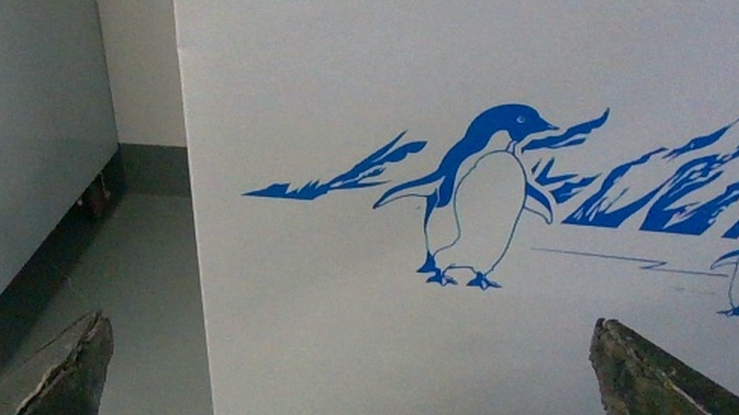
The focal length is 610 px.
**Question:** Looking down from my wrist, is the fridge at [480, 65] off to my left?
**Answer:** No.

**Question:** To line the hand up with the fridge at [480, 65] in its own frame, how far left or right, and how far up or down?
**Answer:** 88 mm right / 23 mm down.

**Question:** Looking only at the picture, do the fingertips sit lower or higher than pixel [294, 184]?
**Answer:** Lower.

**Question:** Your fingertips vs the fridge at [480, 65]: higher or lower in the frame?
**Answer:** Lower.

